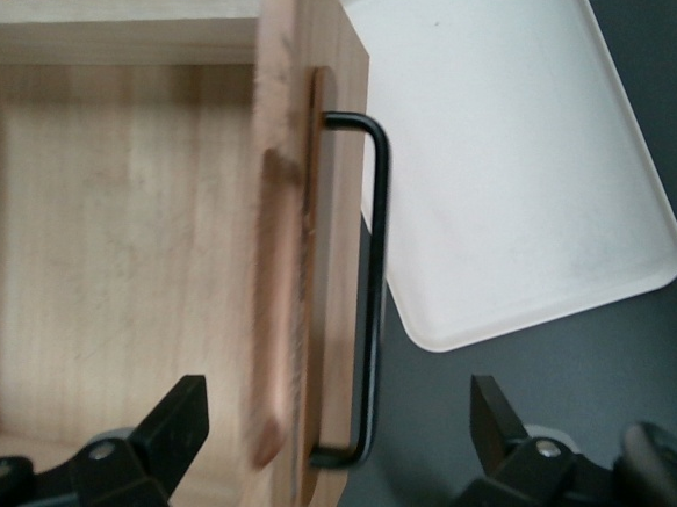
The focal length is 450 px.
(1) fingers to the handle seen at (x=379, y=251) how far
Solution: approximately 6.3 centimetres
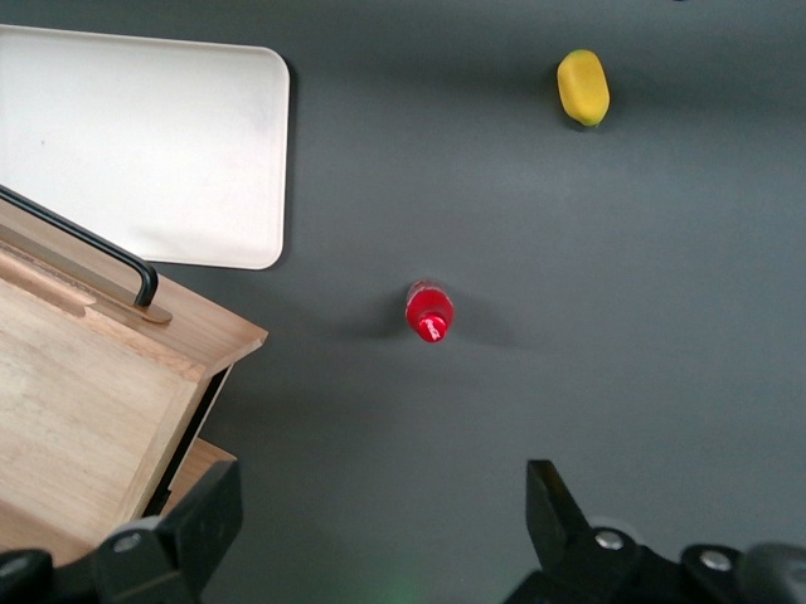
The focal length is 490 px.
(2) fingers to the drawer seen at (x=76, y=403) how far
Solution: approximately 41.2 centimetres
